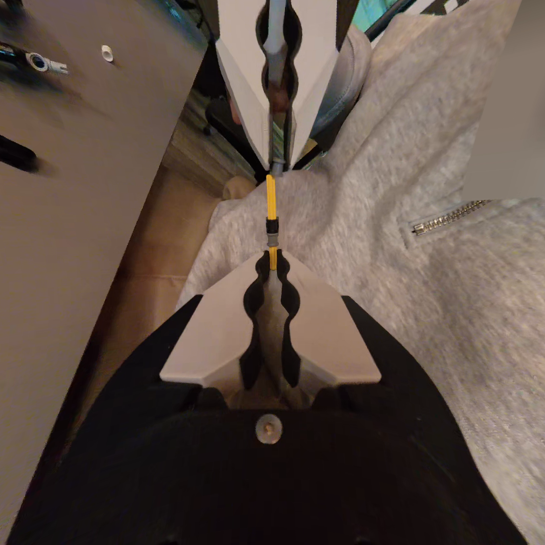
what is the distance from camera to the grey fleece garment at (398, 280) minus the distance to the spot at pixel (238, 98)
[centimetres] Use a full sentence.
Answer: The grey fleece garment at (398, 280) sits deeper in the scene than the spot at pixel (238, 98), by 2.4 centimeters.
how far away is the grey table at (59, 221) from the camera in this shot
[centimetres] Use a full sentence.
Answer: The distance between the lens and the grey table at (59, 221) is 11.0 centimeters.
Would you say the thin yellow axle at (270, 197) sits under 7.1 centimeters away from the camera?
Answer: no
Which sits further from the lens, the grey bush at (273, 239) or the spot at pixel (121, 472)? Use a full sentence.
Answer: Comparing the grey bush at (273, 239) and the spot at pixel (121, 472), the more distant object is the grey bush at (273, 239).
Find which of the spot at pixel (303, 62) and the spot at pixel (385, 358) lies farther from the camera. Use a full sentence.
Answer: Of the spot at pixel (303, 62) and the spot at pixel (385, 358), the more remote from the camera is the spot at pixel (303, 62).
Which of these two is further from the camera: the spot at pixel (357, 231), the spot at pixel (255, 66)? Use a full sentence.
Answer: Between the spot at pixel (357, 231) and the spot at pixel (255, 66), the more distant from the lens is the spot at pixel (357, 231).
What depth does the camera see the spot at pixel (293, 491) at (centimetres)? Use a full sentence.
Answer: From the viewpoint of this photo, the spot at pixel (293, 491) is 4.2 centimeters away.
